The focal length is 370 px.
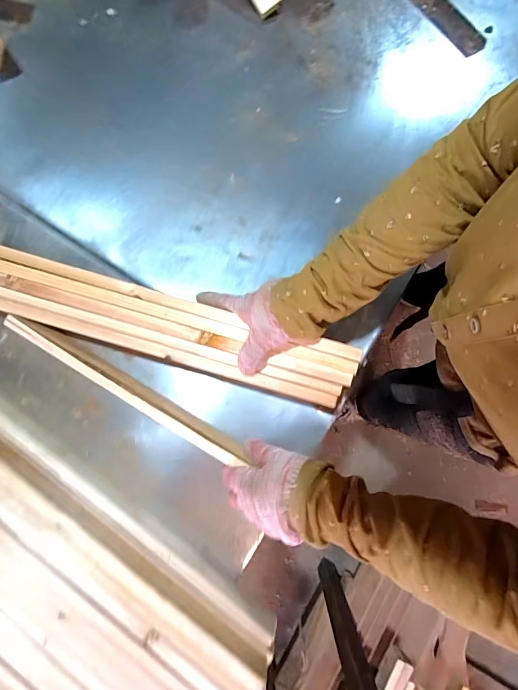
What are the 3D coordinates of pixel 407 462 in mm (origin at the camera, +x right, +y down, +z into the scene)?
(477, 365, 1183)

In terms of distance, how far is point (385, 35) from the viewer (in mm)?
556

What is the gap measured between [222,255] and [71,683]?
490mm

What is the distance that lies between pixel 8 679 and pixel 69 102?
71.1 cm

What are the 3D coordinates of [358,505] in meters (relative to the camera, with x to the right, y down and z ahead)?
(0.095, 0.148, 0.354)

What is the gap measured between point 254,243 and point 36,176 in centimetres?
32.9

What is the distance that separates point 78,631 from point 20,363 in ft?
1.04

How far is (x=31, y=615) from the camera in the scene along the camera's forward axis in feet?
1.34

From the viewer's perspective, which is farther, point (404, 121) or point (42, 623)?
point (404, 121)

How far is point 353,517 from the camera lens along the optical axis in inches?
13.67

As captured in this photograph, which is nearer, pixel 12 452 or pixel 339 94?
pixel 12 452

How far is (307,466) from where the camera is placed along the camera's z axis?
391mm

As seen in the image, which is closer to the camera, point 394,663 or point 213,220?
point 213,220

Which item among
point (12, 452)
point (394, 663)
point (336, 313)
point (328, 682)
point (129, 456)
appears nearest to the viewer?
point (336, 313)

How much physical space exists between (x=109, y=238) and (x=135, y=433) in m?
0.27

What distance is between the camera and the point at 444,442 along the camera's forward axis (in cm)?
53.9

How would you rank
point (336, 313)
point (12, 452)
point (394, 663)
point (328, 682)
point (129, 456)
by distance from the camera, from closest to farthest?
point (336, 313) → point (12, 452) → point (129, 456) → point (394, 663) → point (328, 682)

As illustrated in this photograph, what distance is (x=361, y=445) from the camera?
121.0cm

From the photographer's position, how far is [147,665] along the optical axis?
39.5 centimetres

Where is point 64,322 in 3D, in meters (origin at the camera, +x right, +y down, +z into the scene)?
(-0.237, -0.030, 0.475)

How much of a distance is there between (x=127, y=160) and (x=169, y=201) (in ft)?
0.29

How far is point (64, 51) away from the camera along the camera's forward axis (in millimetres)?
572

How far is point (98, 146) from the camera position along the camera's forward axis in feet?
1.80
